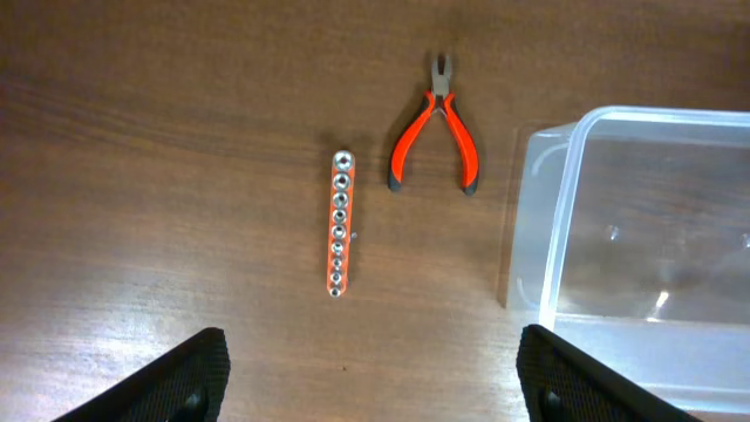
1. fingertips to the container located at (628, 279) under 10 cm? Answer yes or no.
No.
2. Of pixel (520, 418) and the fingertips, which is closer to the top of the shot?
The fingertips are nearer the top of the shot than pixel (520, 418).
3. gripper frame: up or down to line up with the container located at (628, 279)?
To aim directly at the container located at (628, 279), the end effector must shift, in its own frame, down.
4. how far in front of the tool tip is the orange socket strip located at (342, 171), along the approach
21.1 cm along the approach axis.
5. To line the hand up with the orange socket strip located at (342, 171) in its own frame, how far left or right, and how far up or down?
The gripper should go 2.6 cm to the left and 3.1 cm down.
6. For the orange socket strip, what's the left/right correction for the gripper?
2.6 cm to the left, more or less.
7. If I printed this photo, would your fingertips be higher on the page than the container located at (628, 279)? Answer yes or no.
No.
